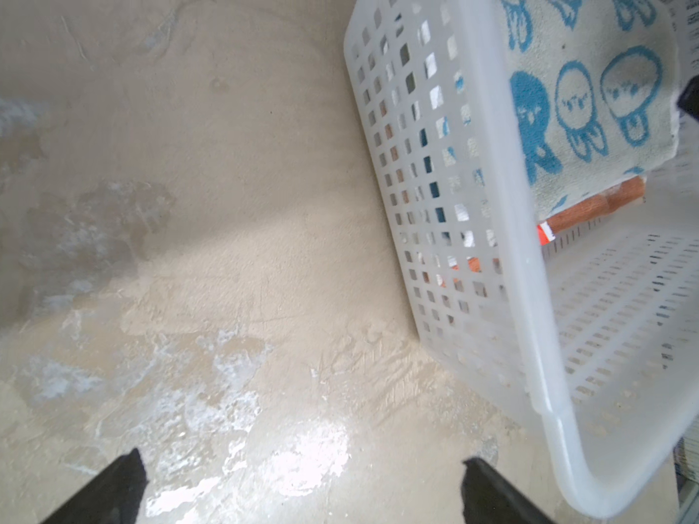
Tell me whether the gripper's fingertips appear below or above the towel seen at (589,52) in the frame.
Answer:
In the frame, the gripper's fingertips are below the towel seen at (589,52).
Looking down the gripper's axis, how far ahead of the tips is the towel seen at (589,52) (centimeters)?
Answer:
Approx. 21.8 centimeters.
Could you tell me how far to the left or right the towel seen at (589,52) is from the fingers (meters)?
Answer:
Looks like 0.208 meters to the right.
